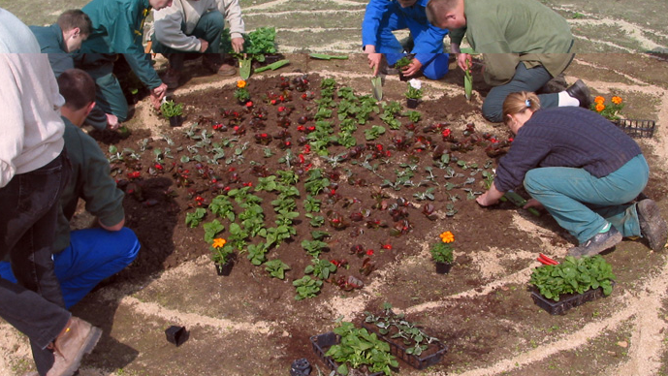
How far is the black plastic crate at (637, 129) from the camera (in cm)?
593.8
